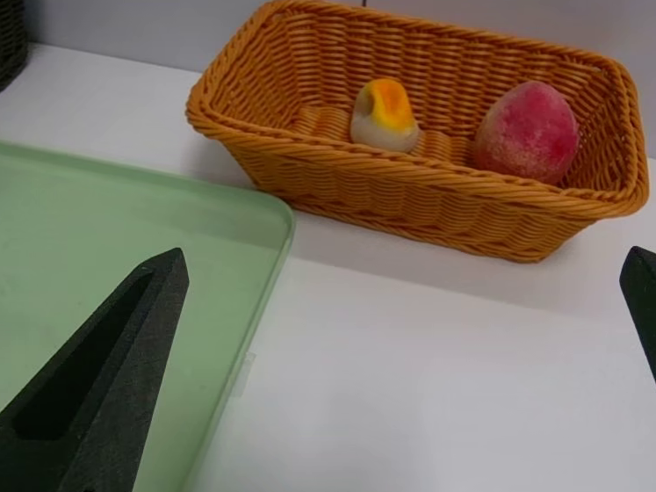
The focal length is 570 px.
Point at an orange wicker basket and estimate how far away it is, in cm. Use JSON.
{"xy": [272, 95], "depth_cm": 46.2}
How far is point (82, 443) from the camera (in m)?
0.07
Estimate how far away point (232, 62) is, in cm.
40.1
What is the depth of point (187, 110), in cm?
35.6
